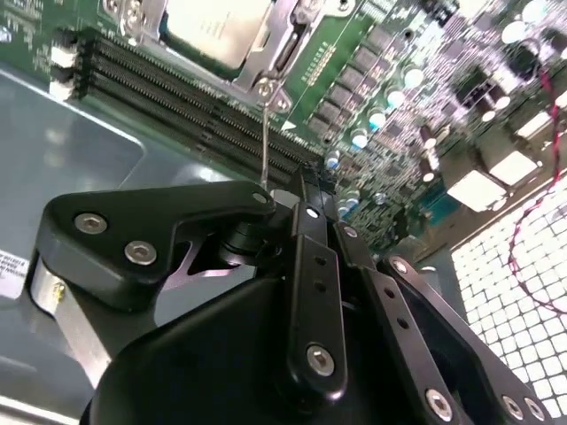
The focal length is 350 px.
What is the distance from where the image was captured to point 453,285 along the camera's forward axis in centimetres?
18.0

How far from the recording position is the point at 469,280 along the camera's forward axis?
172 mm

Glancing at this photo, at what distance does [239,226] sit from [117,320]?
46 mm

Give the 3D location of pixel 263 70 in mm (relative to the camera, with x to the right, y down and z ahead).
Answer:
(-9, -69, 173)

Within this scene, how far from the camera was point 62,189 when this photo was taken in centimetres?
16.9

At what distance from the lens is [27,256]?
5.63 inches

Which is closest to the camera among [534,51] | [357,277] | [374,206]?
[357,277]

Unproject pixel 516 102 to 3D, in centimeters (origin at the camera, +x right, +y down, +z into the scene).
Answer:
(11.3, -5.2, 16.8)

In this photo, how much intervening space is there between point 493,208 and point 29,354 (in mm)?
209

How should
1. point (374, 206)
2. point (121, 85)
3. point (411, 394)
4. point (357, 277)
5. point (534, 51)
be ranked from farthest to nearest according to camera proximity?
point (374, 206)
point (121, 85)
point (534, 51)
point (357, 277)
point (411, 394)

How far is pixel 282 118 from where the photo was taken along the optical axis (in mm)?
194

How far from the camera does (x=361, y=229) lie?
0.794 ft

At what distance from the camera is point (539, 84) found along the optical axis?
0.527 ft

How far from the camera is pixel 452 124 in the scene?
0.596 feet

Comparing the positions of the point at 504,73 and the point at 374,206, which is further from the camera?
the point at 374,206

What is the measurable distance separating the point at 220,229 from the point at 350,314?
44 millimetres

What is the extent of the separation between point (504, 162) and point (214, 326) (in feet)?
0.51

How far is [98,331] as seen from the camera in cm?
6.4

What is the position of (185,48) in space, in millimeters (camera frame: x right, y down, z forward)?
(-47, -79, 171)

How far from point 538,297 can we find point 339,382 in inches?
4.74

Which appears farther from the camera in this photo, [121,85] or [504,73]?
[121,85]

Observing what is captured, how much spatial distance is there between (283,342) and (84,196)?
0.05 m

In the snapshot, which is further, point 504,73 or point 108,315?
point 504,73
